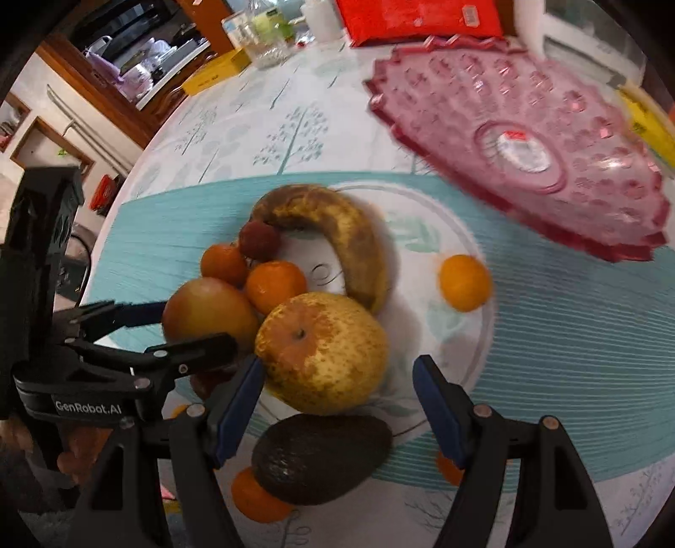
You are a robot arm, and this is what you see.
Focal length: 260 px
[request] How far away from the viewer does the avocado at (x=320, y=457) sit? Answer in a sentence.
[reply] The avocado at (x=320, y=457) has a depth from the camera of 109 millimetres.
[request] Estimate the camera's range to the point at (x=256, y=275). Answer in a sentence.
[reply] Looking through the camera, the point at (x=256, y=275) is about 164 millimetres away.
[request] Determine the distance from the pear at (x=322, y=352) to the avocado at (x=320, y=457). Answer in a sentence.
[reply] The 3D distance between the pear at (x=322, y=352) and the avocado at (x=320, y=457) comes to 56 millimetres.
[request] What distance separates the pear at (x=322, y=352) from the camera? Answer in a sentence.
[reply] The pear at (x=322, y=352) has a depth from the camera of 112 millimetres.
